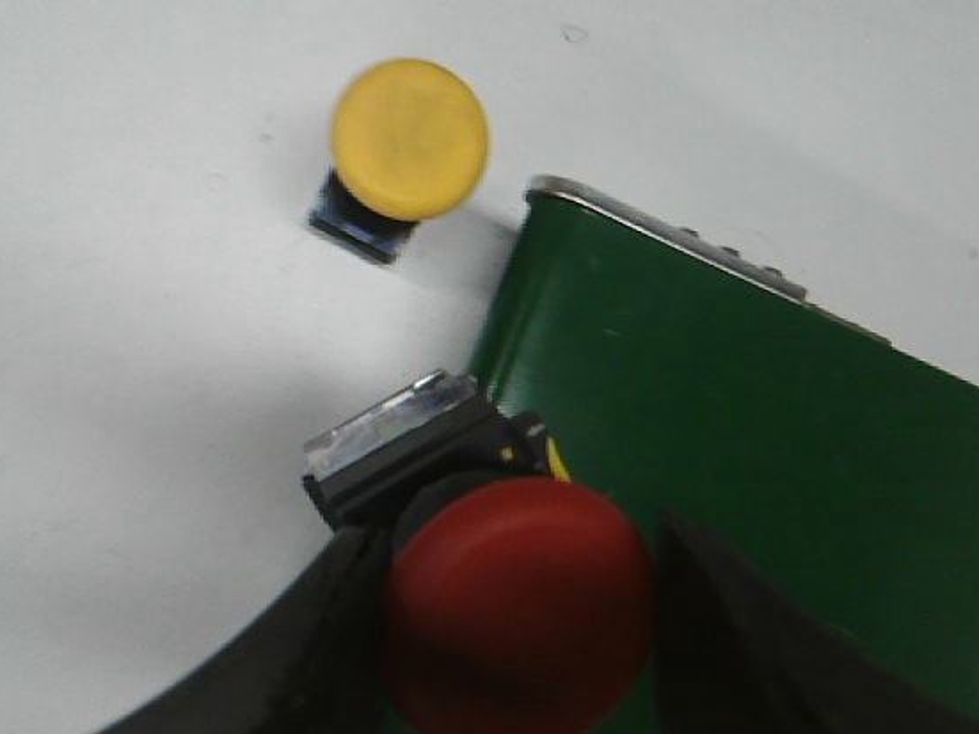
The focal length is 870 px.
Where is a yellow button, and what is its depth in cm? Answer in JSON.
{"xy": [411, 137], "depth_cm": 20.6}
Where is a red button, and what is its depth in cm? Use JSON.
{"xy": [519, 614], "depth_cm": 10.9}
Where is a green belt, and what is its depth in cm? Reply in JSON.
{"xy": [803, 445], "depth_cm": 24.3}
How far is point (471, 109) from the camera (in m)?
0.211
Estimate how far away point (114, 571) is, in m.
0.256
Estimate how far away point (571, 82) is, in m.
0.296
